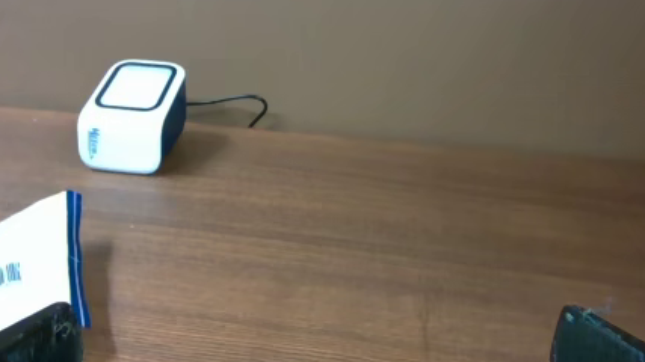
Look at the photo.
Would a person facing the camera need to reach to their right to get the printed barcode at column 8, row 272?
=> Yes.
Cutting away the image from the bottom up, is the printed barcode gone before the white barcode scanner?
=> Yes.
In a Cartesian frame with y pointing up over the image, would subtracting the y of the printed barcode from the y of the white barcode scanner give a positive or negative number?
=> Positive.
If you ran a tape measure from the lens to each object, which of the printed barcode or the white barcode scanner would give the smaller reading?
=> The printed barcode.
